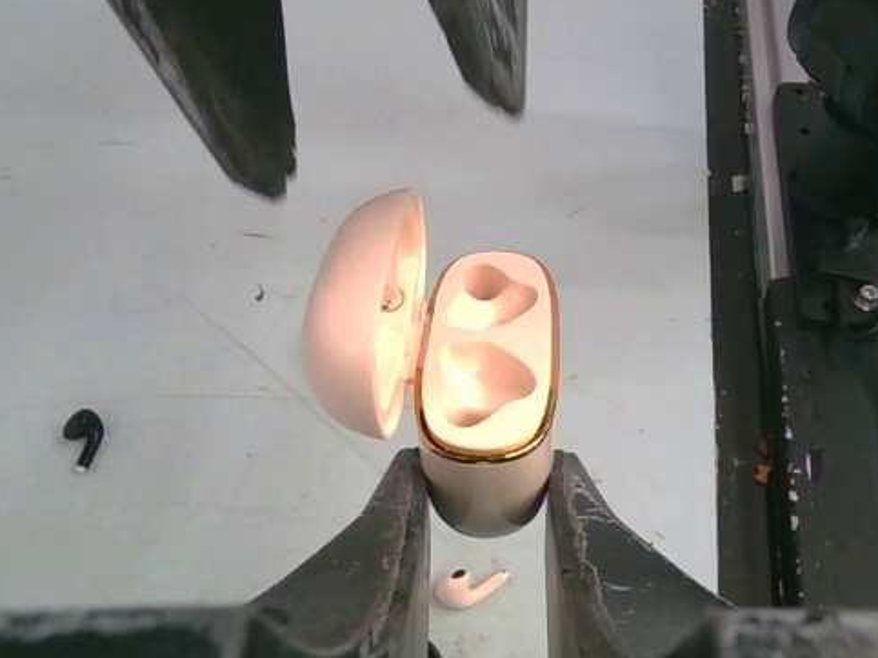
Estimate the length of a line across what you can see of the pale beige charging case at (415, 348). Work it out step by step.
Actual size ≈ 4.1 cm
Endpoints: (313, 291), (551, 425)
Size in pixels = √((551 - 313)² + (425 - 291)²) = 273 px
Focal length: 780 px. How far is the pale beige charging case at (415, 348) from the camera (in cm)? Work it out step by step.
Depth = focal length × actual size / size in pixels = 780 × 4.1 / 273 = 11.7 cm
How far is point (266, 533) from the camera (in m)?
0.36
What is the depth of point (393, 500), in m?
0.11
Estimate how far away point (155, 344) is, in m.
0.42
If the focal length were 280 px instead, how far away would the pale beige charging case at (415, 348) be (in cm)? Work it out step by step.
Depth = focal length × actual size / size in pixels = 280 × 4.1 / 273 = 4.2 cm
